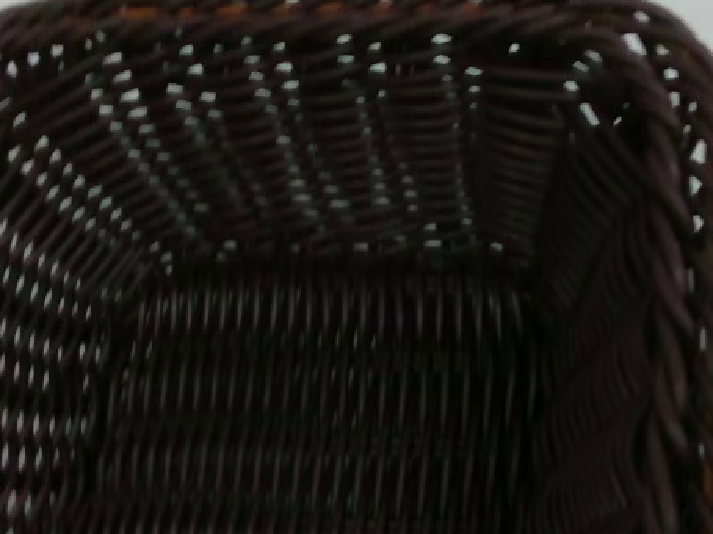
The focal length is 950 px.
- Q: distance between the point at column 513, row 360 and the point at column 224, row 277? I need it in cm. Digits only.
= 9.8
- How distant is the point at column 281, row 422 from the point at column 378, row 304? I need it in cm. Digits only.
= 4.7
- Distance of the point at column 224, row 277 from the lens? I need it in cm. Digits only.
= 31.3
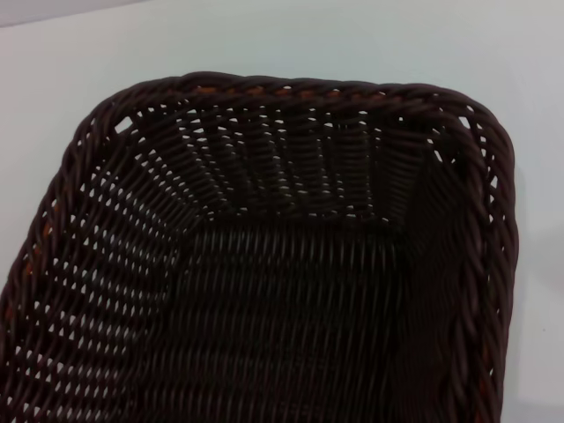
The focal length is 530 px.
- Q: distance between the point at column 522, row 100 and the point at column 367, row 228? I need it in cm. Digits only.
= 12.8
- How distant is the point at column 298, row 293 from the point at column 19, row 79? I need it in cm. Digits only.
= 32.1
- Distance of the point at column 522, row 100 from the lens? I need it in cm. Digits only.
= 33.3
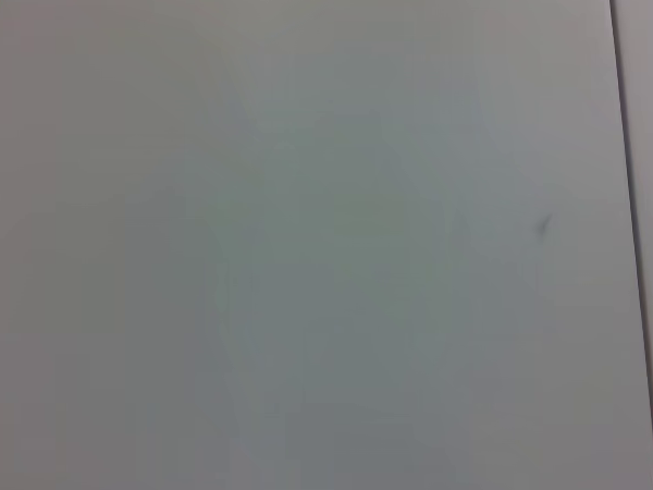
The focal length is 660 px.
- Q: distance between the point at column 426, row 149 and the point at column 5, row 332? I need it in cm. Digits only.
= 24.4
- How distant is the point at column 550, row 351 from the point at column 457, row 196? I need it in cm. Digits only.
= 9.9
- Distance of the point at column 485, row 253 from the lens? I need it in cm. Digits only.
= 36.6
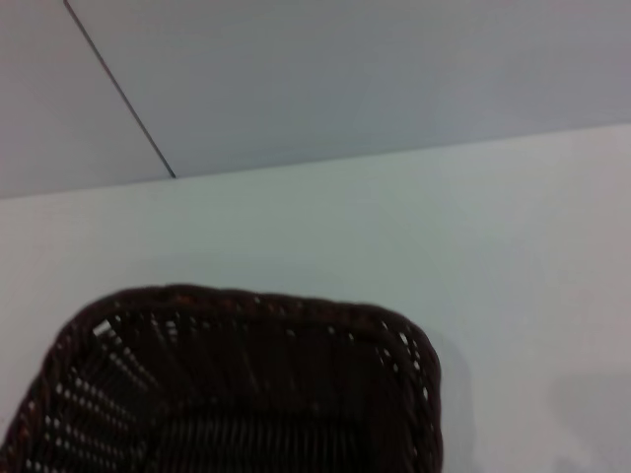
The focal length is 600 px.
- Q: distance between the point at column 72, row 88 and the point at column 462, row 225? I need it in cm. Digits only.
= 31.0
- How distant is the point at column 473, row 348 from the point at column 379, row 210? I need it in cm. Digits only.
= 13.6
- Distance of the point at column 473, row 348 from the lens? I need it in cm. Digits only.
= 38.6
